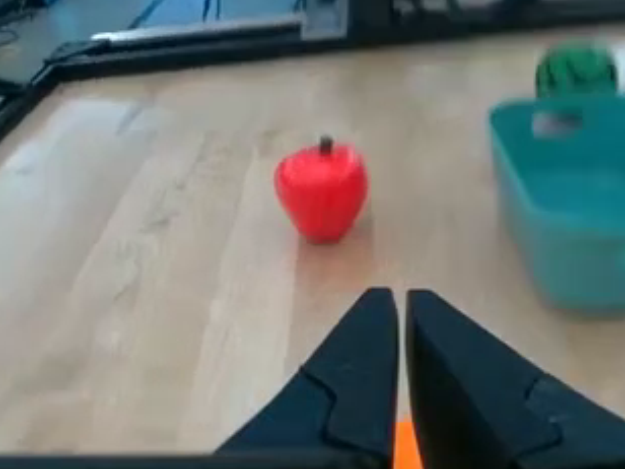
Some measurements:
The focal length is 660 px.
From the camera, how far is the spot at pixel 230,281?
0.397 m
Please identify which of the spot at pixel 118,9 and the spot at pixel 112,96 is nearest the camera.
the spot at pixel 112,96
Depth reading at the spot at pixel 414,392?
0.097 m
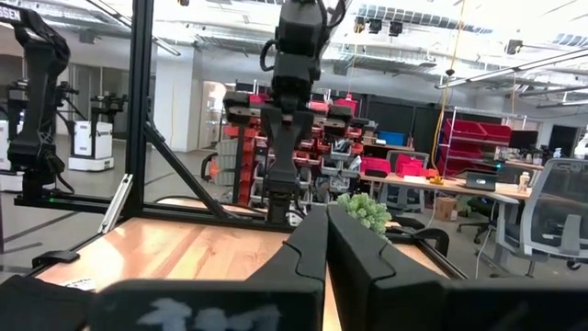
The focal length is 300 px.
From the camera, how far is the spot at pixel 520,253?
1.921 m
Please identify which of the spot at pixel 47,248 and the spot at pixel 295,268 is nearest the camera.
the spot at pixel 295,268
Depth reading at the spot at pixel 402,90?
4.640 m
